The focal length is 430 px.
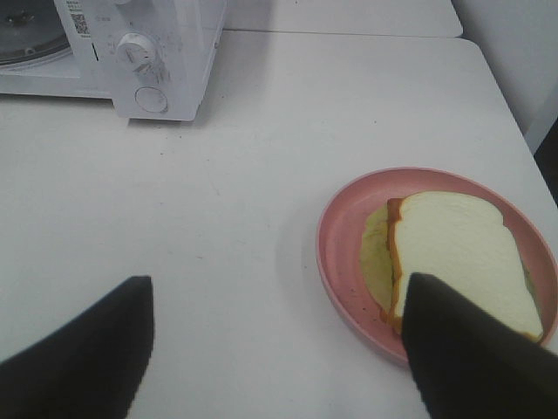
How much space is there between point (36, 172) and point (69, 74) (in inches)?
4.49

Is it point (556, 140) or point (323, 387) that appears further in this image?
point (556, 140)

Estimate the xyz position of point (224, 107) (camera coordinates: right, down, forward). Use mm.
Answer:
(-70, -110, 565)

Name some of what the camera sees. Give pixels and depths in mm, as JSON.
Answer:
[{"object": "round pink plate", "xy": [334, 233], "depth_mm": 411}, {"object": "sandwich", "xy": [453, 244], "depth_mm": 359}]

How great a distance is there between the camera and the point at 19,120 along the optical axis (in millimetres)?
541

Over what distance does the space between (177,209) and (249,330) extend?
154 mm

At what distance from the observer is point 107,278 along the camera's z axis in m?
0.394

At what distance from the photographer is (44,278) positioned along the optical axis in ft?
1.295

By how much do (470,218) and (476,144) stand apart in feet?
0.590

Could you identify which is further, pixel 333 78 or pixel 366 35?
pixel 366 35

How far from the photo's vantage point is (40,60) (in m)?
0.529

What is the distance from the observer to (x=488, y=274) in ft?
1.111

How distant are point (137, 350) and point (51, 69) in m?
0.493

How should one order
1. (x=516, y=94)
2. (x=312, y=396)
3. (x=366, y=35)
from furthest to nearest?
(x=366, y=35), (x=516, y=94), (x=312, y=396)

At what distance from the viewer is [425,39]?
68.4 cm

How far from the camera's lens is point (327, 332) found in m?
0.360

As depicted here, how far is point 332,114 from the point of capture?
55.7cm

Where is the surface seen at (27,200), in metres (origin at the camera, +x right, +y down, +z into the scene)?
(-0.260, 0.008, 0.456)
